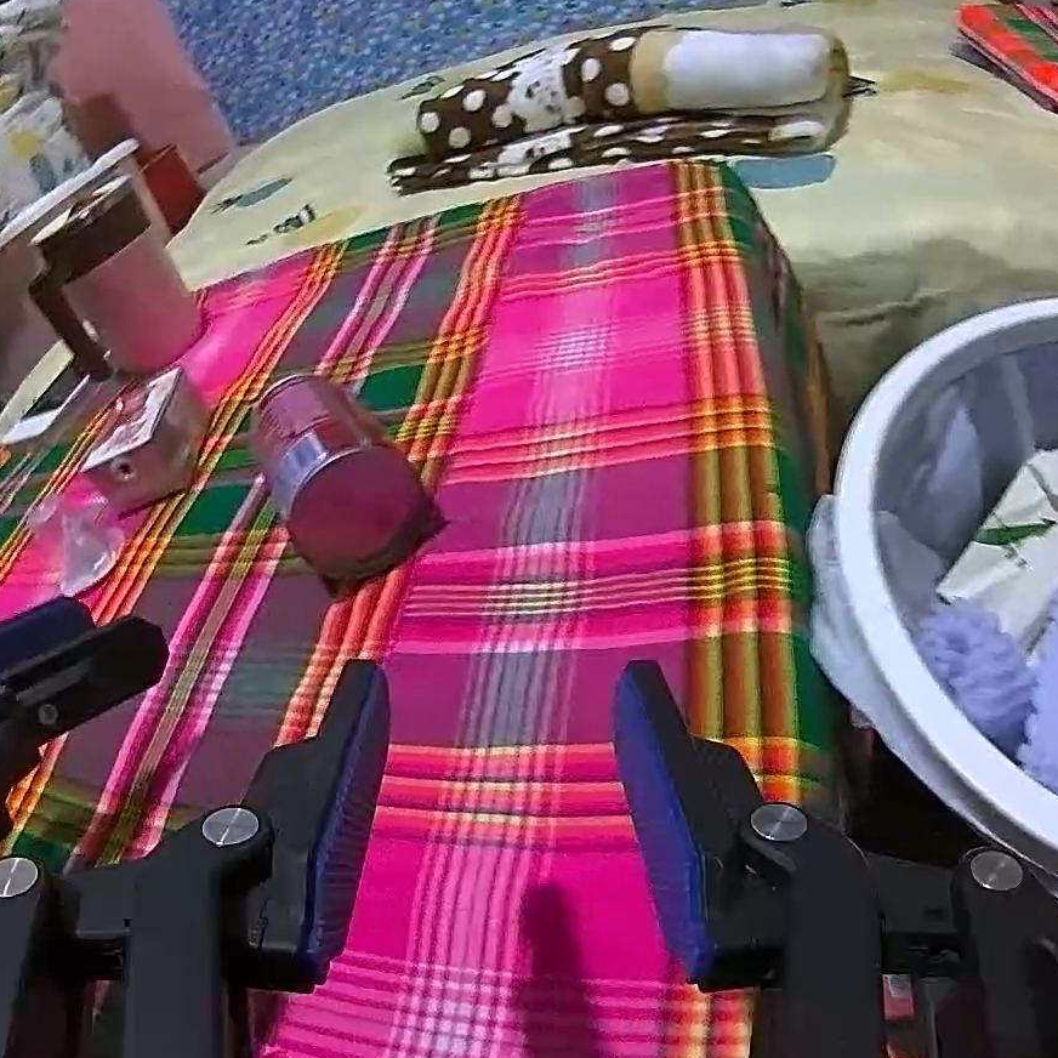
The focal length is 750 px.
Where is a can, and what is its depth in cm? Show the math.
Location: (352, 501)
Endpoints: (276, 507), (390, 443)
Apparent span = √((390 − 276)² + (507 − 443)²) = 131 px
Actual span ≈ 4.4 cm
Depth = focal length × actual span / apparent span = 750 × 4.4 / 131 = 25.2 cm
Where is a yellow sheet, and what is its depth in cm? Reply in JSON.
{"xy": [959, 200], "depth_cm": 45.7}
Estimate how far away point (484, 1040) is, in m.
0.14
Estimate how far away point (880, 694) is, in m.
0.17
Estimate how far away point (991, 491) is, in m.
0.28
